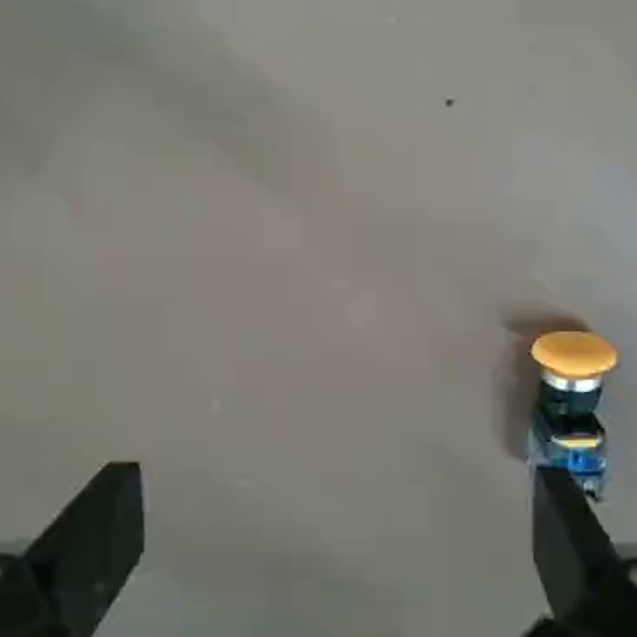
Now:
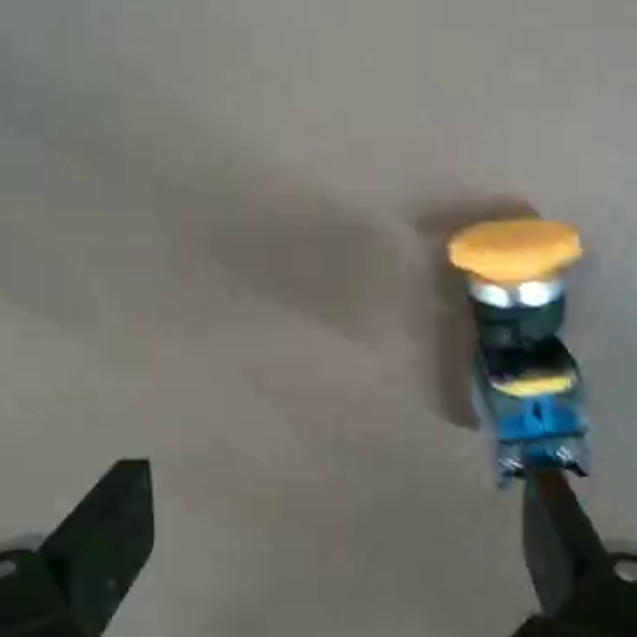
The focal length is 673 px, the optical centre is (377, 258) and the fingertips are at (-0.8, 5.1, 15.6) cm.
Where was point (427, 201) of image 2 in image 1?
[517, 312]
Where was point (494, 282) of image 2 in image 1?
[559, 374]
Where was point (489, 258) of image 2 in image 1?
[559, 360]
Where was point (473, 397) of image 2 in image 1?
[530, 442]
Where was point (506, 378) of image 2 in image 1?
[560, 436]
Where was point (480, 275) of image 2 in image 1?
[550, 369]
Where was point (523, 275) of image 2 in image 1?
[579, 373]
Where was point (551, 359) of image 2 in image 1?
[588, 427]
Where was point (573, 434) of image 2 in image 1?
[596, 473]
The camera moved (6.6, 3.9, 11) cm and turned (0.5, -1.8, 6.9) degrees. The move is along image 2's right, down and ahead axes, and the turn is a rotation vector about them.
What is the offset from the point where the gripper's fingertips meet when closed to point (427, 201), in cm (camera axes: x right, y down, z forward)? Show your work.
Match in image 1: (517, 312)
Lens distortion: small
With the camera's turn undone = (517, 312) rotated by (-0.5, 1.8, -6.9) degrees = (545, 300)
Disparity in x = 545 - 427 = 118 px
Pixels from centre = 545 - 377 = 168 px
Depth = (focal length * move right - pixels from centre * move ahead) / disparity = (673 * 6.6 - 168 * 11) / 118 = (4441.8 - 1848) / 118 = 2593.8 / 118 = 22.0 cm
Right of the camera = (x - centre x) * depth / focal length = (427 - 377) * 22.0 / 673 = 1.6 cm
Down from the camera = (y - centre y) * depth / focal length = (201 - 258) * 22.0 / 673 = -1.9 cm
Offset = (right, down, depth) - fingertips = (1.6, -1.9, 22.0) - (-0.8, 5.1, 15.6) = (2.4, -7.0, 6.4) cm
Between the fingers? no
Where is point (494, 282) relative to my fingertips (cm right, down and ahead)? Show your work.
Match in image 1: (559, 374)
Lens distortion: small
With the camera's turn undone = (559, 374) rotated by (-0.5, 1.8, -6.9) degrees = (595, 357)
Disparity in x = 595 - 494 = 101 px
Pixels from centre = 595 - 377 = 218 px
Depth = (focal length * move right - pixels from centre * move ahead) / disparity = (673 * 6.6 - 218 * 11) / 101 = (4441.8 - 2398) / 101 = 2043.8 / 101 = 20.2 cm
Right of the camera = (x - centre x) * depth / focal length = (494 - 377) * 20.2 / 673 = 3.5 cm
Down from the camera = (y - centre y) * depth / focal length = (282 - 258) * 20.2 / 673 = 0.7 cm
Offset = (right, down, depth) - fingertips = (3.5, 0.7, 20.2) - (-0.8, 5.1, 15.6) = (4.3, -4.4, 4.6) cm
Between the fingers? no
